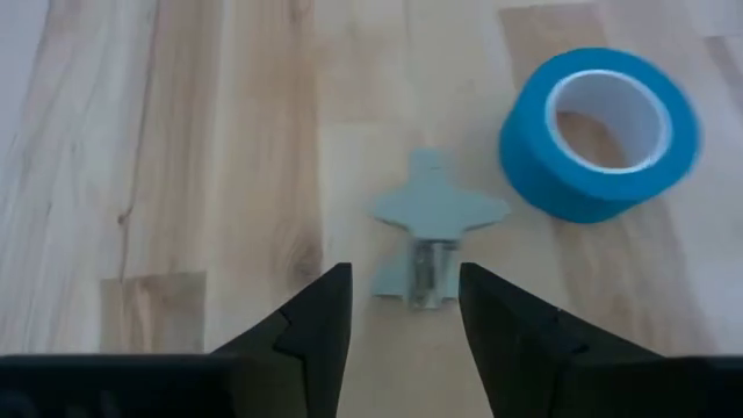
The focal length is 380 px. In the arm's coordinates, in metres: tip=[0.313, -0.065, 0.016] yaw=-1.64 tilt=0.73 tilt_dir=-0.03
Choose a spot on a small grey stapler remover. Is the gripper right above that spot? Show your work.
Small grey stapler remover: at (426, 232)
Spot straight below the gripper: (405, 294)
Gap right in the picture: about 0.004 m
Gap up in the picture: about 0.009 m
Picture right, in the arm's axes = (cos(yaw), sin(yaw)) = (cos(-1.64), sin(-1.64)) = (-0.069, -0.998)
Picture up, in the arm's axes = (-sin(yaw), cos(yaw)) = (0.998, -0.069)
Move = gap right * picture right + gap up * picture up = 0.004 * (-0.069, -0.998) + 0.009 * (0.998, -0.069) = (0.009, -0.005) m
Target = tip + move = (0.313, -0.065) + (0.009, -0.005) = (0.322, -0.070) m
Distance to move = sqrt(0.009^2 + (-0.005)^2) = 0.010 m
Lined up (within 0.02 m)? 0.010 < 0.02, so yes
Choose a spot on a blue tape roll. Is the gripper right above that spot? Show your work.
Blue tape roll: at (598, 132)
Spot straight below the gripper: (405, 294)
Gap right in the picture: about 0.083 m
Gap up in the picture: about 0.067 m
Picture right, in the arm's axes = (cos(yaw), sin(yaw)) = (cos(-1.64), sin(-1.64)) = (-0.069, -0.998)
Picture up, in the arm's axes = (-sin(yaw), cos(yaw)) = (0.998, -0.069)
Move = gap right * picture right + gap up * picture up = 0.083 * (-0.069, -0.998) + 0.067 * (0.998, -0.069) = (0.061, -0.087) m
Target = tip + move = (0.313, -0.065) + (0.061, -0.087) = (0.374, -0.152) m
Distance to move = sqrt(0.061^2 + (-0.087)^2) = 0.106 m
Lined up (within 0.02 m)? 0.106 >= 0.02, so no
